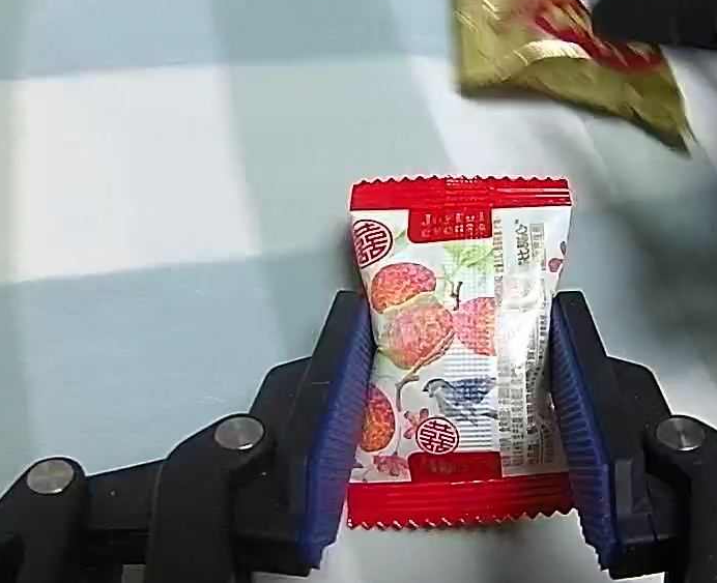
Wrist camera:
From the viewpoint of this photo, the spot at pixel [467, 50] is 17.8 centimeters away.
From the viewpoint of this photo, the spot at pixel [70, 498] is 7.5 centimeters away.
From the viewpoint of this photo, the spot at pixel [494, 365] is 11.9 centimeters away.
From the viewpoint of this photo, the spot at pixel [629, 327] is 16.1 centimeters away.
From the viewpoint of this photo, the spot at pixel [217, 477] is 7.8 centimeters away.
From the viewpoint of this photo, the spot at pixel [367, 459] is 12.1 centimeters away.
